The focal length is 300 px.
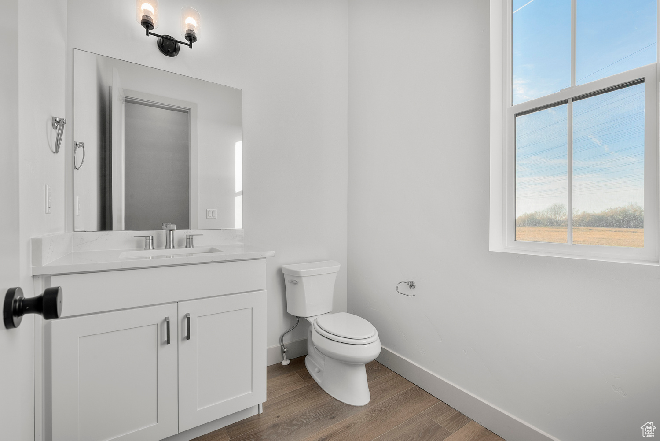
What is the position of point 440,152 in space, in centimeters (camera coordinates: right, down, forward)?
(63, -39, 173)

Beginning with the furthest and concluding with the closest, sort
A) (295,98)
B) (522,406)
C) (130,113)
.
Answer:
1. (295,98)
2. (130,113)
3. (522,406)

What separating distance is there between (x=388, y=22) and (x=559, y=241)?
1.71m

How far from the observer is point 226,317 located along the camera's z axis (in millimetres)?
1444

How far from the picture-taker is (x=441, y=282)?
173cm

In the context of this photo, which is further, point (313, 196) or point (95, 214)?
point (313, 196)

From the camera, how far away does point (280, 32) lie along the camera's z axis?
2158mm

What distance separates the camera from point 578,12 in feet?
4.22

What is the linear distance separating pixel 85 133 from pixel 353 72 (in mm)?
1824

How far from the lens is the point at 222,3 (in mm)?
1928

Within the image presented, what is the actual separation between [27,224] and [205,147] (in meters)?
1.05

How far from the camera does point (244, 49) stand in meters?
2.02

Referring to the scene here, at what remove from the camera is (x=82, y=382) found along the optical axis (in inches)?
44.6

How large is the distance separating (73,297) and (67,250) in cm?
43

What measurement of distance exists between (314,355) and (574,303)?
1.47 m

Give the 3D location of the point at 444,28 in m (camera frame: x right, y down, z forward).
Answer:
(0.64, -1.07, 1.71)

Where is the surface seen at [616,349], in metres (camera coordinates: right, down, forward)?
(1.03, 0.46, 1.09)

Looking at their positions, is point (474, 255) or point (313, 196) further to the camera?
point (313, 196)

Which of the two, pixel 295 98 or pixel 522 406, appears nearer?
pixel 522 406

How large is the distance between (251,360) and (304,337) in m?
0.81

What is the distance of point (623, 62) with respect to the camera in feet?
3.84

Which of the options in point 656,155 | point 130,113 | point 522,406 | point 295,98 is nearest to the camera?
point 656,155

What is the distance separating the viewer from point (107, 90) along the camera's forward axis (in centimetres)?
161
